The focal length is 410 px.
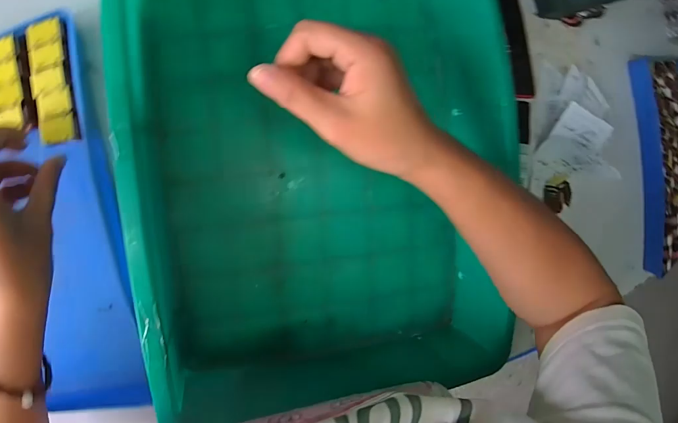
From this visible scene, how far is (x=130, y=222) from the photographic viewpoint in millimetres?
215

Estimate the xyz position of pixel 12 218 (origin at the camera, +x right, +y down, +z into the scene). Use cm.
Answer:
(-18.8, 0.4, 18.1)

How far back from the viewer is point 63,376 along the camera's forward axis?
0.277 meters

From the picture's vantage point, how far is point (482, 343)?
342 millimetres

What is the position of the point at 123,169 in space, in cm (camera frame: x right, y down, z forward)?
(-12.3, -2.5, 21.0)

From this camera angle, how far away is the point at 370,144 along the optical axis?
22.8 centimetres

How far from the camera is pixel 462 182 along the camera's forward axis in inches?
9.45

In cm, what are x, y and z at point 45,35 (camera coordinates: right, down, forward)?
(-19.8, -13.0, 21.2)

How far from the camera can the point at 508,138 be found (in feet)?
0.967

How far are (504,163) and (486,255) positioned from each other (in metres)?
0.076

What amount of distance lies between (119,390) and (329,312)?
0.661 feet

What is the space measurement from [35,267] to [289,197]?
0.195 metres

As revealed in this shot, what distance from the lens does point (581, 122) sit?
0.365 m

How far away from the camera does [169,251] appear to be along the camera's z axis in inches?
11.79

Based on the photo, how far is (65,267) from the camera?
27.1 cm
